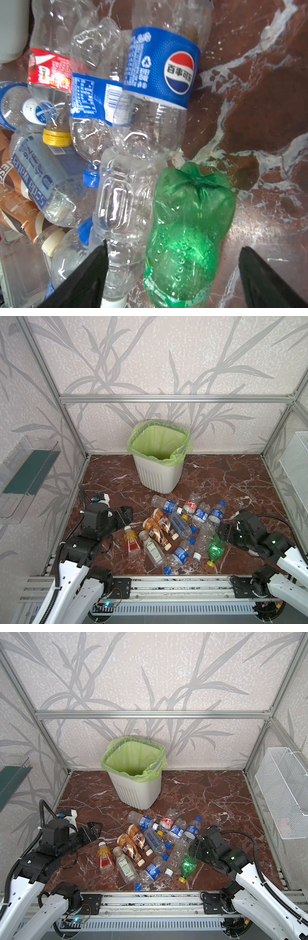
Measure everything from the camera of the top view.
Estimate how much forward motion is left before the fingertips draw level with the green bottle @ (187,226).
approx. 2.4 centimetres
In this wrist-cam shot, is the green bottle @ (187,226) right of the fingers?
yes
